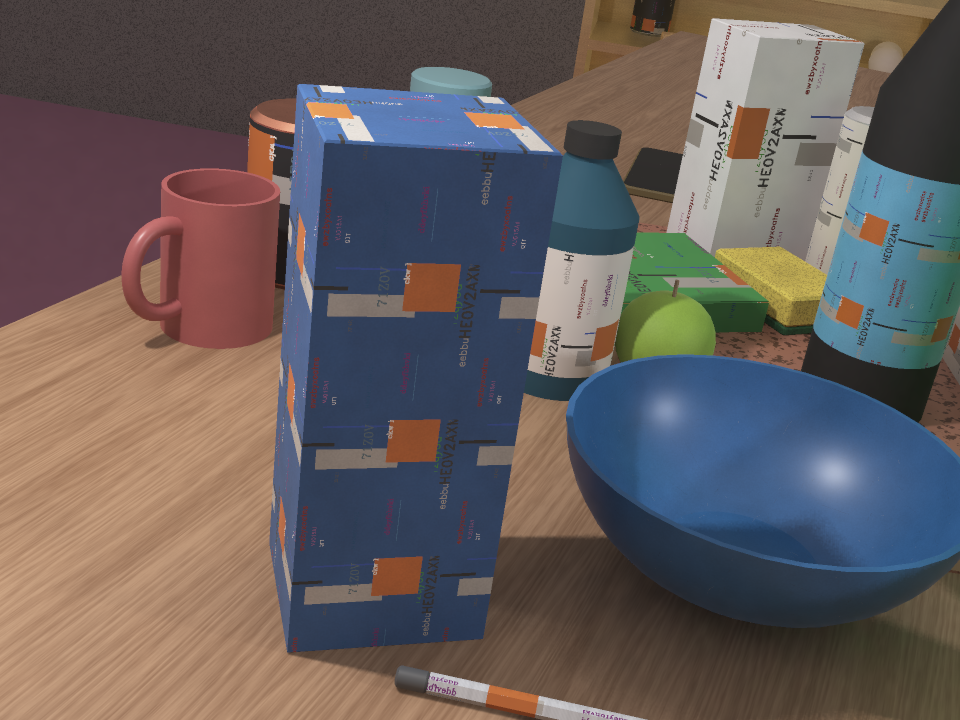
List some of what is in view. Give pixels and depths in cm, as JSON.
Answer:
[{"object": "bowl", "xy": [764, 488], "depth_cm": 57.9}]

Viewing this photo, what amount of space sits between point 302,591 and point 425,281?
5.14 inches

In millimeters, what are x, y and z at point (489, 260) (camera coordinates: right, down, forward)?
(3, -33, 389)

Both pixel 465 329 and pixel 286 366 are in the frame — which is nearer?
pixel 465 329

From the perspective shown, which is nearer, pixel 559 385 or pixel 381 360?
pixel 381 360

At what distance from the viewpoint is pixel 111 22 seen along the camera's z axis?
3.189m

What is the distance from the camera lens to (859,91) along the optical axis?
1.655 metres

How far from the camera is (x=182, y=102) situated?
3.253m

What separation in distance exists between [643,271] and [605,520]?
35.6 centimetres

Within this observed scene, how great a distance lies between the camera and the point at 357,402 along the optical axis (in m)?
0.401

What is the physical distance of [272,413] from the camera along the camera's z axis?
608 millimetres

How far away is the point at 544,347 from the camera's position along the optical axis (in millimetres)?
651

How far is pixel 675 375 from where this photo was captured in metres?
0.584

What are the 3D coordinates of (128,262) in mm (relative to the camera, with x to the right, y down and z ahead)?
(-187, -52, 617)

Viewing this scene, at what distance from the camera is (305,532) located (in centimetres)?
42.0

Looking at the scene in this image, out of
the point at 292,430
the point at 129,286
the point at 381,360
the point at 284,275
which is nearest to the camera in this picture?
the point at 381,360

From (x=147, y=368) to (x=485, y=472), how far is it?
0.915ft

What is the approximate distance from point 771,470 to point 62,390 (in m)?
0.366
